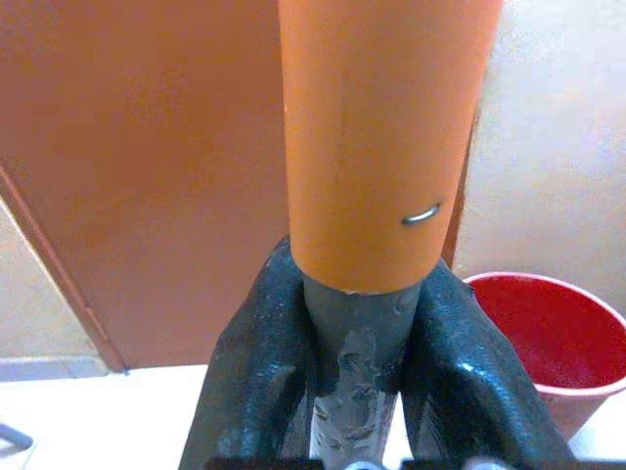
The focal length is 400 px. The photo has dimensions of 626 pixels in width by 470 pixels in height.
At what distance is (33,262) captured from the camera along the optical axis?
829 mm

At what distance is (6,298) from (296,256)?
3.499 ft

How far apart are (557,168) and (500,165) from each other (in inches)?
3.98

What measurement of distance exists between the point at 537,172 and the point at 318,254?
0.758 metres

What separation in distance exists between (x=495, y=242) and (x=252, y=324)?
0.810m

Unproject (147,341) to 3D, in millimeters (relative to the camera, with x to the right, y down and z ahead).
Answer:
(-404, 249, 934)

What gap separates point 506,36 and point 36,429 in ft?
3.949

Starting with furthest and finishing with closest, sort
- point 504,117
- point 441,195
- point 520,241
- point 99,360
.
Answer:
point 99,360, point 520,241, point 504,117, point 441,195

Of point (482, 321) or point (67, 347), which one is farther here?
point (67, 347)

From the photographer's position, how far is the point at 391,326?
0.215 ft

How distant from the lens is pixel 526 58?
59.2 cm

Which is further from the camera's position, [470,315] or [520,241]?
[520,241]

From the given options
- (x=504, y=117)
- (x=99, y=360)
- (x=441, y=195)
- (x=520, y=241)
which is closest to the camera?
(x=441, y=195)

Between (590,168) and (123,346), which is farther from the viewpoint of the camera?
(123,346)

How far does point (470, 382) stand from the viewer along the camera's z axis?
0.188ft

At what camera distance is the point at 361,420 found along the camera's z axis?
0.081 metres

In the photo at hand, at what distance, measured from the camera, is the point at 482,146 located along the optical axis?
0.672m

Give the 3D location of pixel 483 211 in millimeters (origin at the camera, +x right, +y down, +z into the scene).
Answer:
(312, -45, 749)

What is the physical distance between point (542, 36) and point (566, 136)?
0.575ft

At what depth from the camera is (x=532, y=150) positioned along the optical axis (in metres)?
0.676

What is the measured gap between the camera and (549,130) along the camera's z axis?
65.5cm

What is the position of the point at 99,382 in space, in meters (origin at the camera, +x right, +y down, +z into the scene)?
(-0.537, 0.359, 0.968)

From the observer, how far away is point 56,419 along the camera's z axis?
903 millimetres
